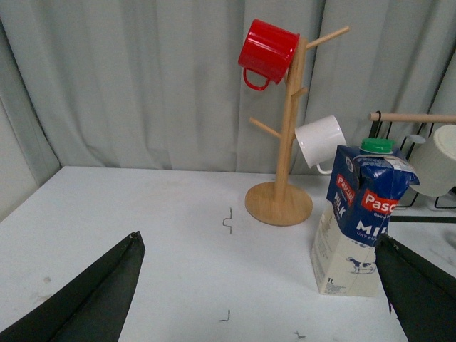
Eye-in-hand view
If one person said the cup is left of the white mug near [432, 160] and another said the white mug is left of the cup, which claim would be right, the second claim or the first claim?
the first claim

To pass between the cup and the white mug without going around either, which side of the white mug should the fingers skim past, left or right?
left

Turn the image a quarter turn counterclockwise. Which of the white mug or the cup would then be further right?
the white mug

